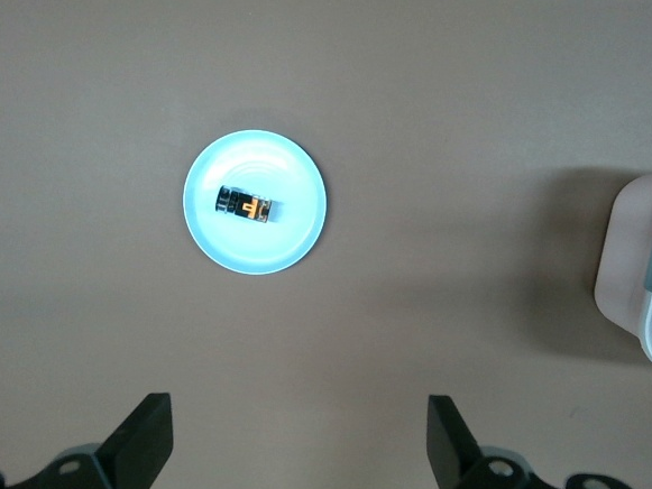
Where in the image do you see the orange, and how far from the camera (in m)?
I can't tell, because I don't see any orange.
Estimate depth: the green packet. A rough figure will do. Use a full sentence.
I don't see a green packet.
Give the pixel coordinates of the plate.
(291, 233)
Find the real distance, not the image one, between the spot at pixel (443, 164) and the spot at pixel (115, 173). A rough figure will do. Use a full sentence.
As the crow flies, the spot at pixel (443, 164) to the spot at pixel (115, 173) is 0.43m.
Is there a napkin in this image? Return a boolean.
false
